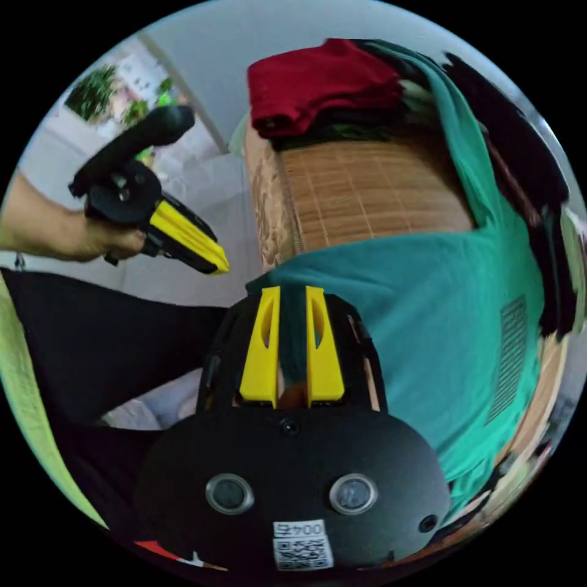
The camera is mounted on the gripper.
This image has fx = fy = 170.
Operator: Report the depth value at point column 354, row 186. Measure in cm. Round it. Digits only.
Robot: 24
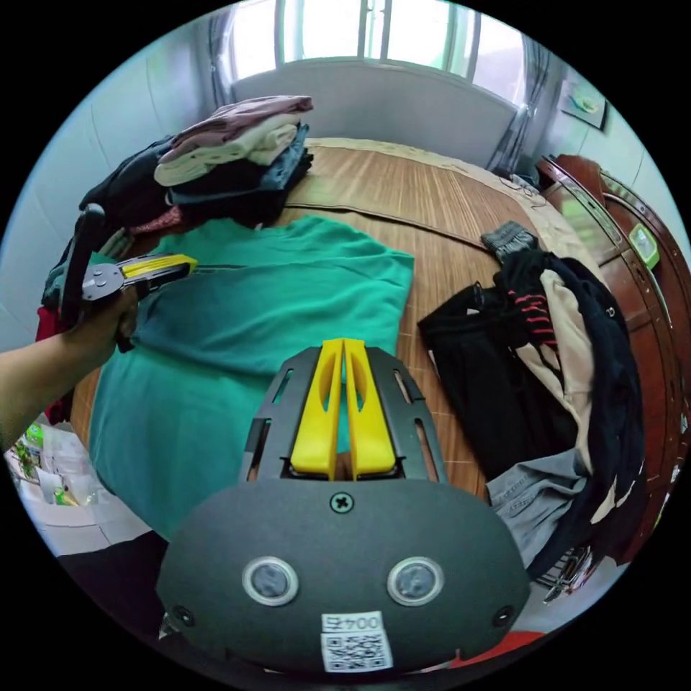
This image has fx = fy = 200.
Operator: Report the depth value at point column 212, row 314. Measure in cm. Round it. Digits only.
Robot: 29
